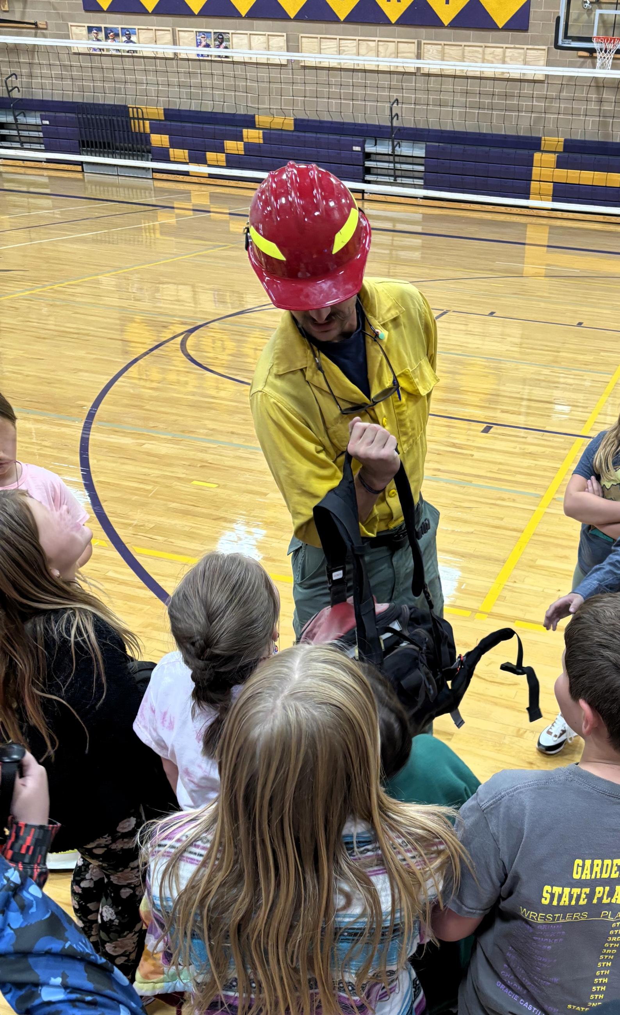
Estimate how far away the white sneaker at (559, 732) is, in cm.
302.7
